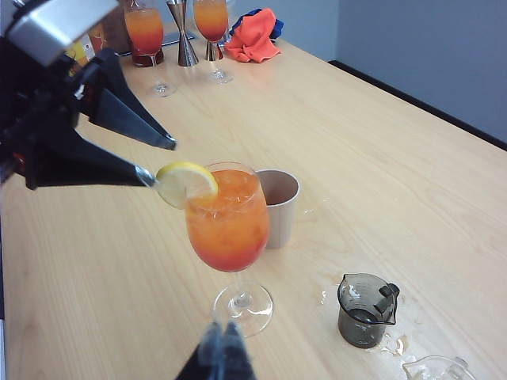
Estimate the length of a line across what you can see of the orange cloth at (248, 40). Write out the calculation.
Real size ≈ 14.4 cm
Endpoints: (225, 50), (271, 31)
Apparent size = √((271 - 225)² + (50 - 31)²) = 50 px
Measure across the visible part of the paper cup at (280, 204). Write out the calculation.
Real size ≈ 10.3 cm
Endpoints: (276, 170), (286, 242)
Apparent size = √((286 - 276)² + (242 - 170)²) = 73 px
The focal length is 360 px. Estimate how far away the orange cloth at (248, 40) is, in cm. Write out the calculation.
Depth = focal length · real size / apparent size = 360 · 14.4 / 50 = 103.7 cm
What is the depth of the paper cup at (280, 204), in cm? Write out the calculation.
Depth = focal length · real size / apparent size = 360 · 10.3 / 73 = 50.8 cm
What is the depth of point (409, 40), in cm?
196.3
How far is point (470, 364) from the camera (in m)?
0.376
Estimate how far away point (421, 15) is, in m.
1.831
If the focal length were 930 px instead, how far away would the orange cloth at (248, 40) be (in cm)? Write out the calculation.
Depth = focal length · real size / apparent size = 930 · 14.4 / 50 = 267.8 cm
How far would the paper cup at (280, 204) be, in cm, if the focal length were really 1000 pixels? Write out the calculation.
Depth = focal length · real size / apparent size = 1000 · 10.3 / 73 = 141.1 cm
